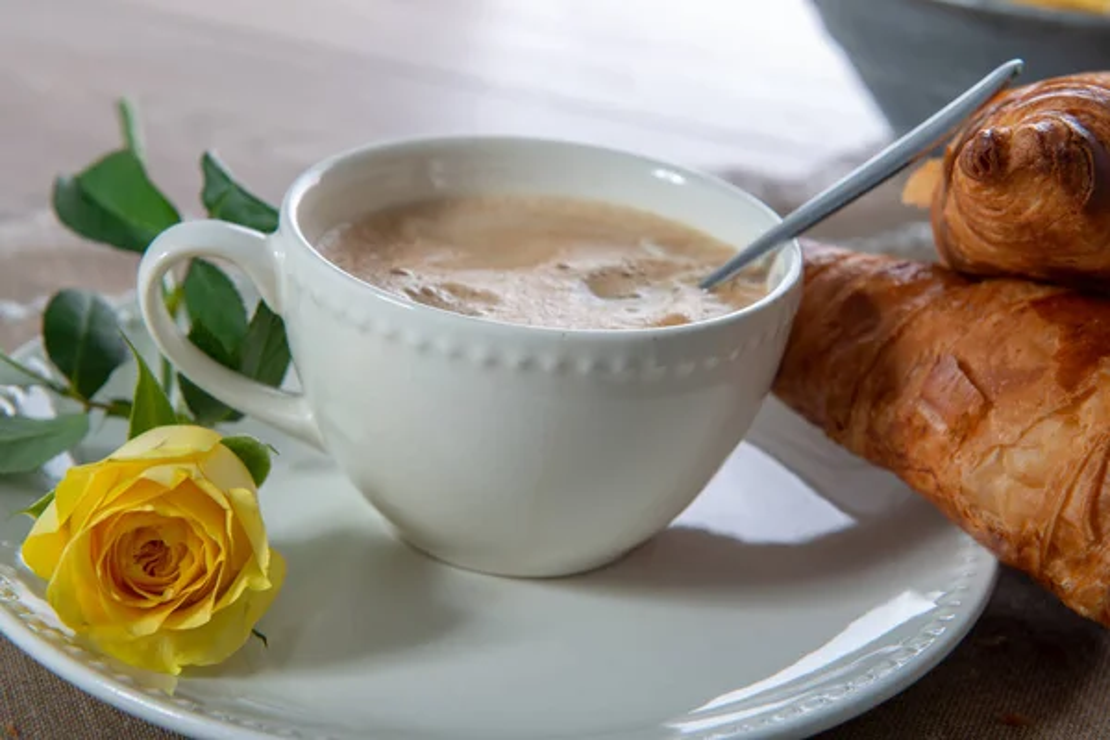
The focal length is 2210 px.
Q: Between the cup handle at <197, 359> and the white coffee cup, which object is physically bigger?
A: Comparing the real dimensions of the white coffee cup and the cup handle at <197, 359>, the bigger is the white coffee cup.
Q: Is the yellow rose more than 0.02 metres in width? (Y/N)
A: Y
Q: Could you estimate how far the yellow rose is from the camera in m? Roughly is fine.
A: Along the camera's viewing axis, the yellow rose is 0.39 metres out.
